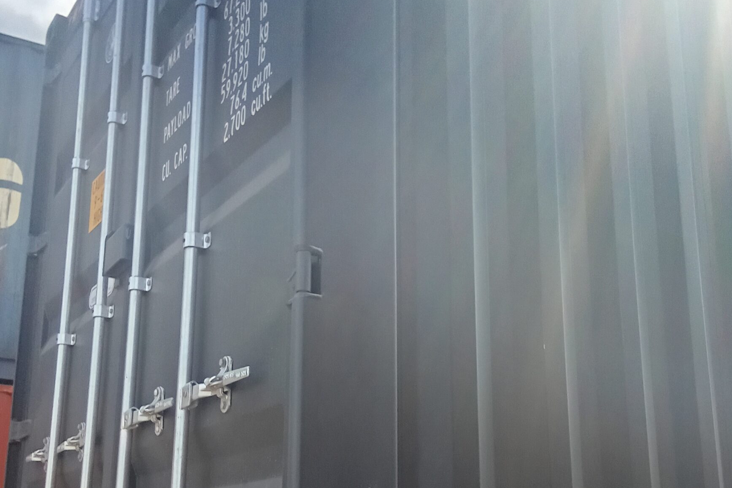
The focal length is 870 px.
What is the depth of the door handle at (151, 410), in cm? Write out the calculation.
Endpoints: (122, 428), (173, 398)
Actual size ≈ 15.7 cm
Apparent size = √((173 − 122)² + (428 − 398)²) = 59 px
Distance from the camera = focal length × actual size ÷ apparent size = 870 × 15.7 ÷ 59 = 231.5 cm
